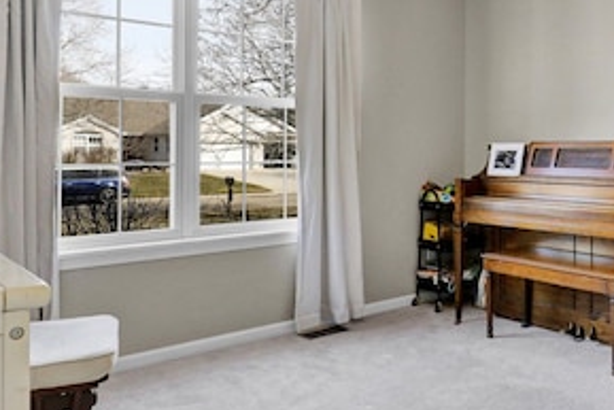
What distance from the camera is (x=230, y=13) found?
3.91 m

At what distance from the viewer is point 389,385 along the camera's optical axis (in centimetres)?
314

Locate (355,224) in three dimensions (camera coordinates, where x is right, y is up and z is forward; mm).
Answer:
(326, -115, 4187)

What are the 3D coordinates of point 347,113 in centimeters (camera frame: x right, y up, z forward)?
(27, 58, 412)

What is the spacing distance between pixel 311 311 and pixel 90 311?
1.20 m

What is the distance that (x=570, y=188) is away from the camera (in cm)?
347

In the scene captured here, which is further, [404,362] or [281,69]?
[281,69]

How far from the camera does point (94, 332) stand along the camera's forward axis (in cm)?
264

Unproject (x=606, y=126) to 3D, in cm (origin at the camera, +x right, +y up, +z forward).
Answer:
(188, 49, 382)

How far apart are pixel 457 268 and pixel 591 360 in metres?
1.06

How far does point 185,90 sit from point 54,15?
2.42 feet

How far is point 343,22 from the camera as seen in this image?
407 centimetres

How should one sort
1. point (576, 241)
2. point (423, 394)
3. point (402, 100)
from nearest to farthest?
point (423, 394), point (576, 241), point (402, 100)

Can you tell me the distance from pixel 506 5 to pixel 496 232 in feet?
5.42

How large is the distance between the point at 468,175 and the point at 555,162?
1.13 m

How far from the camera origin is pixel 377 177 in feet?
14.6

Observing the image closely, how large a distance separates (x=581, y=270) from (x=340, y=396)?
1.31m

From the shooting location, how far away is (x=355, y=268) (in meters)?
4.24

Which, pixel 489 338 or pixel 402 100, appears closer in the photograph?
pixel 489 338

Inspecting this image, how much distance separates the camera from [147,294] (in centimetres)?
369

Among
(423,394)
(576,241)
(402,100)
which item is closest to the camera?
(423,394)

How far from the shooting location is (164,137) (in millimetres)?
3759
